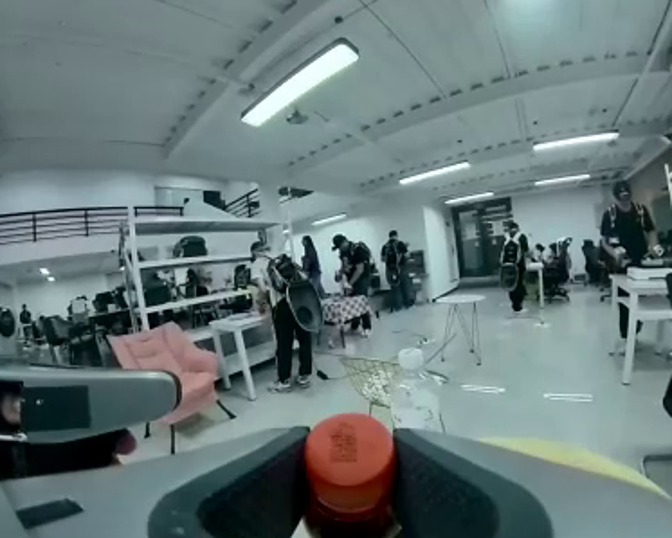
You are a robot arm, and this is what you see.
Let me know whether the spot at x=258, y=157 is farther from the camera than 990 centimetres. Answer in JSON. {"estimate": false}
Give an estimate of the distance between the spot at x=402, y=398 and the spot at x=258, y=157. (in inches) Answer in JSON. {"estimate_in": 172.4}
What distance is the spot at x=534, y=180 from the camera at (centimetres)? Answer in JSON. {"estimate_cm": 471.5}
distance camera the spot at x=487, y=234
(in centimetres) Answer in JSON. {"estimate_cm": 525.1}
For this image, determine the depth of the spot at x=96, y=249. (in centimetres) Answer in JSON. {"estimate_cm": 719.7}
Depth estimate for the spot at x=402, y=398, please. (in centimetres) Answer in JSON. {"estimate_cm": 32.0}
